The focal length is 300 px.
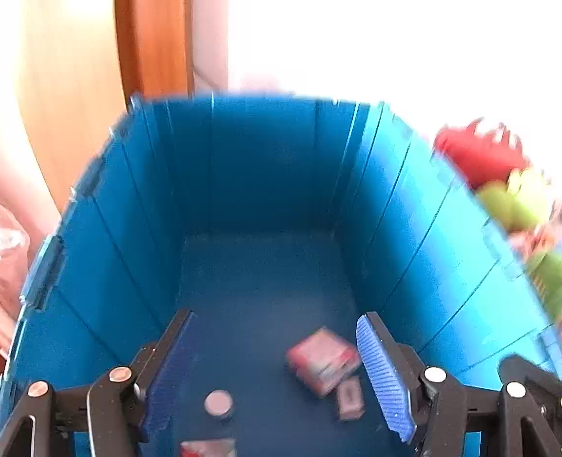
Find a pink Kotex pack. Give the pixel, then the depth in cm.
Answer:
(321, 358), 38.8 cm

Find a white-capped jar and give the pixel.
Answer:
(219,405)

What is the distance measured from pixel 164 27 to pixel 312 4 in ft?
0.956

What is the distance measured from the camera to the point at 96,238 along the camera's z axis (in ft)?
0.832

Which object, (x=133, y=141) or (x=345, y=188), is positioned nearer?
(x=133, y=141)

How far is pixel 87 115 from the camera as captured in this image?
0.485 m

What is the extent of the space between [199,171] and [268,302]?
0.833ft

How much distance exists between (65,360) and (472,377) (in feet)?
1.194

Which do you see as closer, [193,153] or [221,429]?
[221,429]

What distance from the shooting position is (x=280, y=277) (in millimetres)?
547

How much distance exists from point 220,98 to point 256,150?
107mm

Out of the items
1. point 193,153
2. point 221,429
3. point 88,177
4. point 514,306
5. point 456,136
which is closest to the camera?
point 514,306

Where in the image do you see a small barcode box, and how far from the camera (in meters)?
(349, 398), 0.367 meters

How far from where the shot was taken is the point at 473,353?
0.765ft

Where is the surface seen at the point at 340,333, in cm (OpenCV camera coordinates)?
(10.0, 17.3, 47.2)

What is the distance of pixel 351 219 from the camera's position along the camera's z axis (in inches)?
21.79

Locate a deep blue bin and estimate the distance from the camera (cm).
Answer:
(120, 259), 29.9 cm

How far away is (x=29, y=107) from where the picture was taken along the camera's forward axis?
17.43 inches

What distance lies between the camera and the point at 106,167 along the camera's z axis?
279mm

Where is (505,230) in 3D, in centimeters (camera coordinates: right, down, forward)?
(49.7, 0.2, 52.9)

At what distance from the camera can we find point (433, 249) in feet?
1.044
